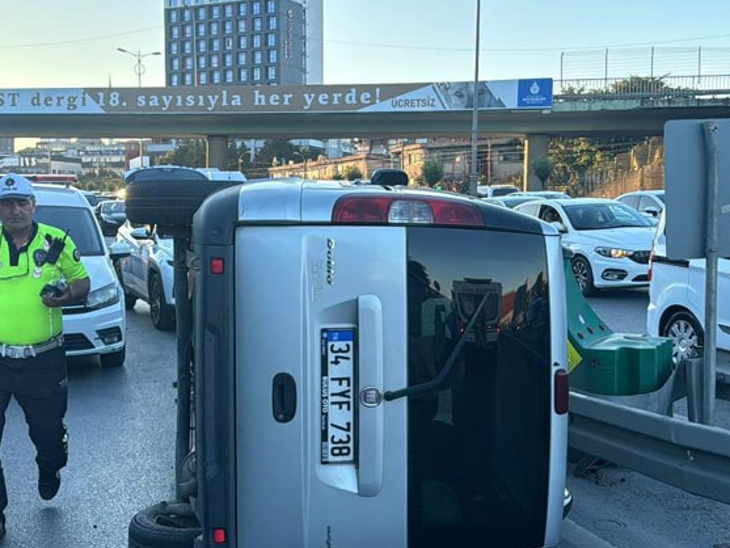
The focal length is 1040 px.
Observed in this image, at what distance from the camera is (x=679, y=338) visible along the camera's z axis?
32.7 ft

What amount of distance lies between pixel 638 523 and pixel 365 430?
2.42 metres

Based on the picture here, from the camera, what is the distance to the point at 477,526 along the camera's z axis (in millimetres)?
4170

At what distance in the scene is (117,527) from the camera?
5832 mm

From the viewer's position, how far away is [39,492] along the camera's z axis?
611 cm

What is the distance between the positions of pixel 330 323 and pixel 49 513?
300cm

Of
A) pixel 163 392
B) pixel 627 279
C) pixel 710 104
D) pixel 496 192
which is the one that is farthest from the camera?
pixel 710 104

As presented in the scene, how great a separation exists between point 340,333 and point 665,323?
276 inches

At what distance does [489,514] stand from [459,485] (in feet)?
0.61

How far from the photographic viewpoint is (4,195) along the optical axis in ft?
18.6

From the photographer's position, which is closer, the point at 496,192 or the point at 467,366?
the point at 467,366

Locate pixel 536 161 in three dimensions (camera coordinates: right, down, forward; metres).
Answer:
(9.21, -6.01, 55.62)

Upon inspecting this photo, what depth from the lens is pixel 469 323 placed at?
406 centimetres

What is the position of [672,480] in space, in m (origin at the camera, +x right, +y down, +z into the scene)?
(1.52, 1.02, 5.09)

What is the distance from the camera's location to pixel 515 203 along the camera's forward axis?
21246mm

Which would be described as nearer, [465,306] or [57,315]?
[465,306]

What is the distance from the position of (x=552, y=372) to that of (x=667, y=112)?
165ft

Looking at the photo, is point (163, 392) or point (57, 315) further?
point (163, 392)

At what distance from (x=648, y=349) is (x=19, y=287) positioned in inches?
146

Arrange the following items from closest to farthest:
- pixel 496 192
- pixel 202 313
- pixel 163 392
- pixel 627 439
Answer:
1. pixel 202 313
2. pixel 627 439
3. pixel 163 392
4. pixel 496 192

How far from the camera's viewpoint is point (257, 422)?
3.99 m

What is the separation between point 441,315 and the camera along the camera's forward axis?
13.2 feet

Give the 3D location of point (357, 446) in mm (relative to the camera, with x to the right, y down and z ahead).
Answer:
(-30, 667, 4022)
